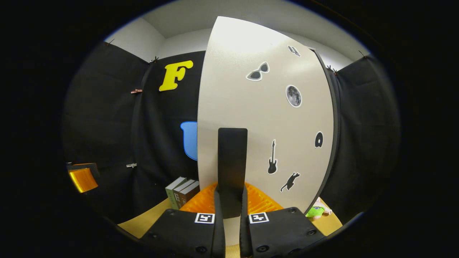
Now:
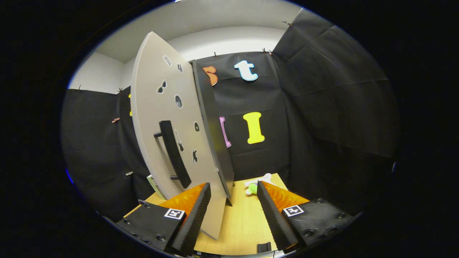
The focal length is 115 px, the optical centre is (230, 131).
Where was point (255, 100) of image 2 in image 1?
hidden
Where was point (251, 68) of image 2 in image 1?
hidden
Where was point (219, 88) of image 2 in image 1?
hidden
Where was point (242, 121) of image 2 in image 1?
hidden
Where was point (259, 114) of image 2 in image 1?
hidden
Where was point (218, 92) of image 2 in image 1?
hidden
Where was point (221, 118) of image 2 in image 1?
hidden
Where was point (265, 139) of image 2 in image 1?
hidden
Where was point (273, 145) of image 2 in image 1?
hidden
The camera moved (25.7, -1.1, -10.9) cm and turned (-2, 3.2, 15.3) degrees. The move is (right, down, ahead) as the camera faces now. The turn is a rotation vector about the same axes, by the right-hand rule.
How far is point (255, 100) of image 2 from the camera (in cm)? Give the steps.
Match in image 1: hidden, so can't triangulate
Estimated depth ≈ 93.5 cm
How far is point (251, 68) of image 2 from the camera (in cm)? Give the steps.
Match in image 1: hidden, so can't triangulate
Estimated depth ≈ 91.4 cm
